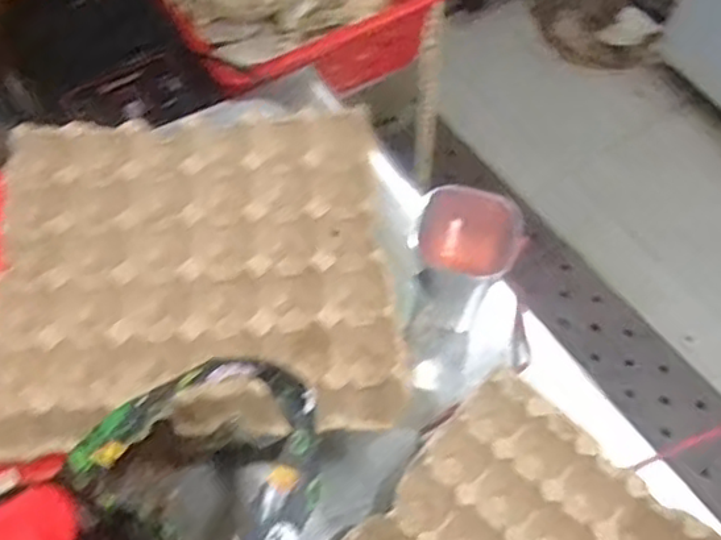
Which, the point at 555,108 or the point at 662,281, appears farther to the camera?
the point at 555,108

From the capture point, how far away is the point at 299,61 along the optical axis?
1100 mm

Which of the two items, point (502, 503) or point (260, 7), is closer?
point (502, 503)

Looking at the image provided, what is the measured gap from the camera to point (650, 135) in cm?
188.3

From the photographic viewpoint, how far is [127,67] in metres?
1.02

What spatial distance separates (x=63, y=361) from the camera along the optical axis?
0.58 metres

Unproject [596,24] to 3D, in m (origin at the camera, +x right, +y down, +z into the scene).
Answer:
(0.624, -0.651, 2.093)

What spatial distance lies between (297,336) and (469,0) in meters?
1.77

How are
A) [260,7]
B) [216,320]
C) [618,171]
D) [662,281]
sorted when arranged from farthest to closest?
1. [618,171]
2. [662,281]
3. [260,7]
4. [216,320]

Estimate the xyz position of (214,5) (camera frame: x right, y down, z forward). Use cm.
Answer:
(-21.4, -38.7, 114.8)

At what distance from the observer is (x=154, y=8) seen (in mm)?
1046

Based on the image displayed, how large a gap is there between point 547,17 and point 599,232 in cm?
69.2

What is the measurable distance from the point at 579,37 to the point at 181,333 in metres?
1.85

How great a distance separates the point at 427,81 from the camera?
133.8 centimetres

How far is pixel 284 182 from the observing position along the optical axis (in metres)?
0.65

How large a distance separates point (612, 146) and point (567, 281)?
0.44 m

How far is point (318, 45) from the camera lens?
1162 mm

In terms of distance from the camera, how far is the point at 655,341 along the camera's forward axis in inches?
64.53

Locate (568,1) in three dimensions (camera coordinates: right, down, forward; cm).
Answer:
(55.4, -71.4, 210.3)

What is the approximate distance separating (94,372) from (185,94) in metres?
0.59

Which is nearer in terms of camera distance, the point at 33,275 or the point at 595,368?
the point at 33,275

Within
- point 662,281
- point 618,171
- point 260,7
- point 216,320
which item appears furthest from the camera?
point 618,171

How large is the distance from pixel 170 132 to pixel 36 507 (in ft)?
1.15
